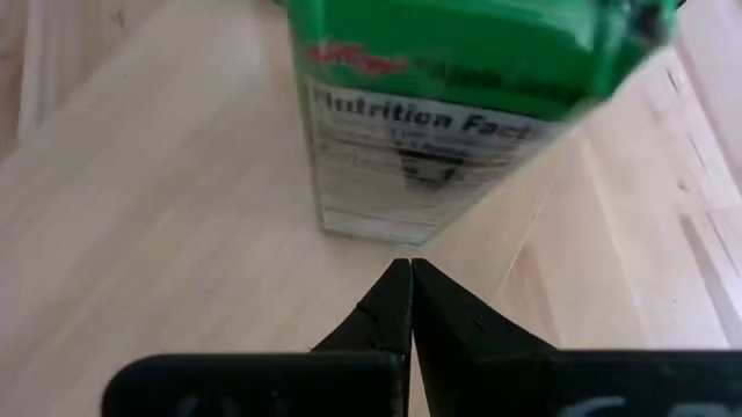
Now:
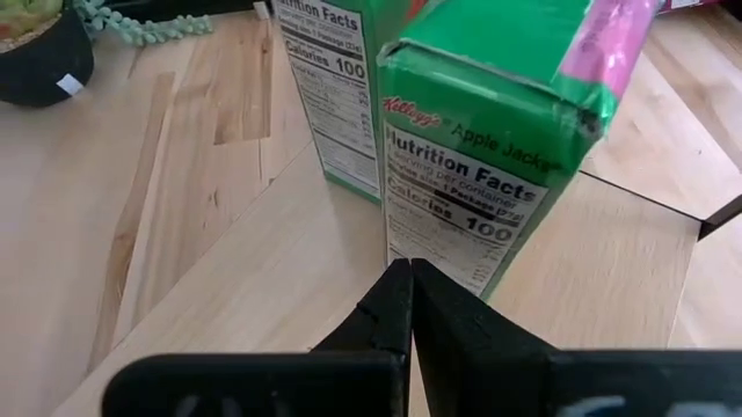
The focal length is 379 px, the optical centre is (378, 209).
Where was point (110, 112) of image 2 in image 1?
out of view
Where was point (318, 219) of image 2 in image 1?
[243, 31]
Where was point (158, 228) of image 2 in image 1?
[58, 51]
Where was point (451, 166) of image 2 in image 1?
moved
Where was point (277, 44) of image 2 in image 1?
out of view
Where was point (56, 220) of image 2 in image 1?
out of view
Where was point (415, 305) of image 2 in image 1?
on the gripper
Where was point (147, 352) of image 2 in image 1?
[60, 159]
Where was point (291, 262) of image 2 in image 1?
[214, 74]
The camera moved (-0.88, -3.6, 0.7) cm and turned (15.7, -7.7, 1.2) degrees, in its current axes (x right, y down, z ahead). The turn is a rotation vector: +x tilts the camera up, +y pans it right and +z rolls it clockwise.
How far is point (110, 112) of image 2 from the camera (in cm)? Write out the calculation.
Same point in image 1: out of view, so can't triangulate
Estimated depth ≈ 31.5 cm
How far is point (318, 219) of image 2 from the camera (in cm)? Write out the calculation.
Same point in image 1: (243, 31)
Lens distortion: small
Without the rotation = (243, 31) rotated by (-15.7, 7.7, -1.2) degrees = (304, 152)
Disparity in y = 152 − 219 = -67 px
Pixels from centre = 152 − 209 = -57 px
Depth = (focal length × move down − pixels from centre × move ahead) ÷ disparity = (379 × (-3.6) − (-57) × 0.7) ÷ (-67) = (-1364.4 − (-39.9)) ÷ (-67) = -1324.5 ÷ (-67) = 19.8 cm
